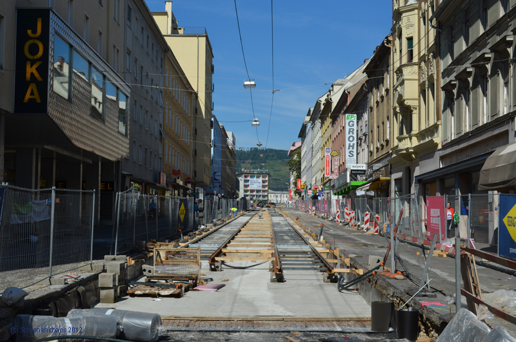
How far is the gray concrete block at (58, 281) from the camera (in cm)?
908.6
